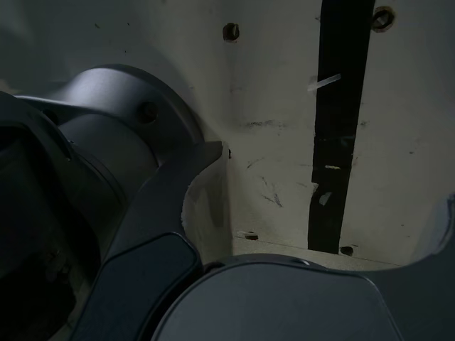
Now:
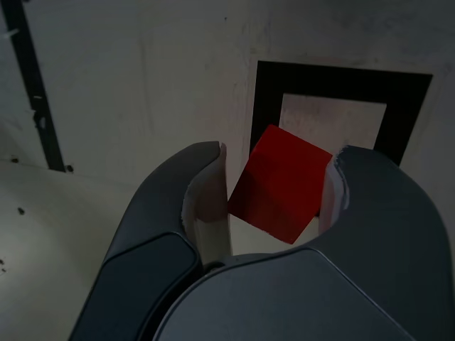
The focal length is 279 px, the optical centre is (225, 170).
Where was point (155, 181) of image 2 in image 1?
on the gripper
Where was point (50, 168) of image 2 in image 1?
[309, 248]
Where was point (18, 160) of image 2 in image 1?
[257, 238]
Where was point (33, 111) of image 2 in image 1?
[314, 185]
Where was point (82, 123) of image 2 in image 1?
[406, 201]
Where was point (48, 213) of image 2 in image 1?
hidden
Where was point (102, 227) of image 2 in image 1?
hidden
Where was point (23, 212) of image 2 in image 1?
hidden
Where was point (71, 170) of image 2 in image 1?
[349, 252]
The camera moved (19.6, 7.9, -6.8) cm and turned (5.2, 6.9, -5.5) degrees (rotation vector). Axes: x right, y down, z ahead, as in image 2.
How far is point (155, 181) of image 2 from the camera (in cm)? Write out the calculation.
In image 1: it moves with the camera, so can't triangulate
Depth by eye ≈ 9.2 cm
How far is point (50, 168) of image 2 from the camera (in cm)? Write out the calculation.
In image 1: (309, 248)
Lens distortion: small
Corrected for the turn = (309, 248) rotated by (-5.2, -6.9, 5.5) degrees = (266, 280)
Parallax in x = 266 - 50 = 216 px
Pixels from centre = 266 - 225 = 41 px
Depth = (focal length · move right - pixels from centre · move ahead) / parallax = (279 · 19.6 - 41 · (-6.8)) / 216 = (5468.4 - (-278.8)) / 216 = 5747.2 / 216 = 26.6 cm
